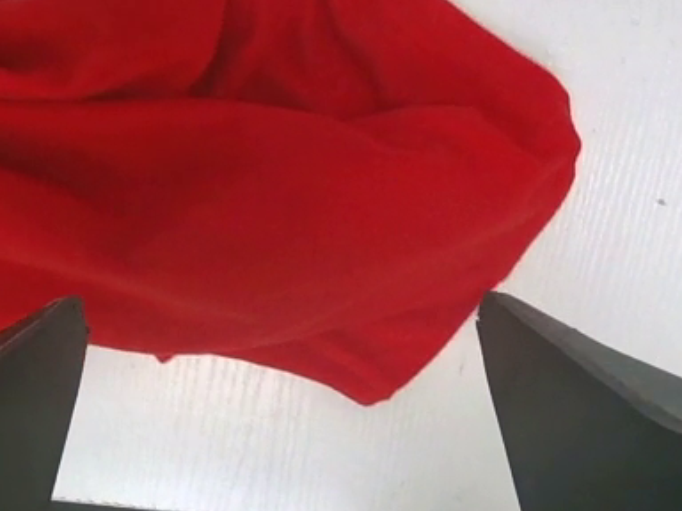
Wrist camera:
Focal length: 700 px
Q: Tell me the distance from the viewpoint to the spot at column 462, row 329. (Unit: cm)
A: About 33.0 cm.
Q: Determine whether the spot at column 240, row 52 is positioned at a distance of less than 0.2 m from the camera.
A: No.
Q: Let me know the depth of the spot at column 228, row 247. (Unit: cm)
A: About 25.1 cm.
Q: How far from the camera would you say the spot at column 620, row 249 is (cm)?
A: About 33.3 cm.
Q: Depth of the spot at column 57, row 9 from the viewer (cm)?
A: About 23.3 cm.
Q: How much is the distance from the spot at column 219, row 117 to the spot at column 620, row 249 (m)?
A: About 0.199 m.
